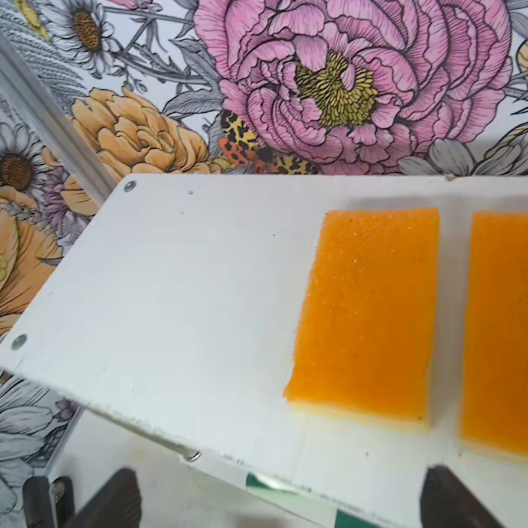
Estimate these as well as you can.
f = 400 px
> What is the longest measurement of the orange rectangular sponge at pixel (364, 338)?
around 0.112 m
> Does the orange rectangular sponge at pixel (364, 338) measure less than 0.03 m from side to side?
No.
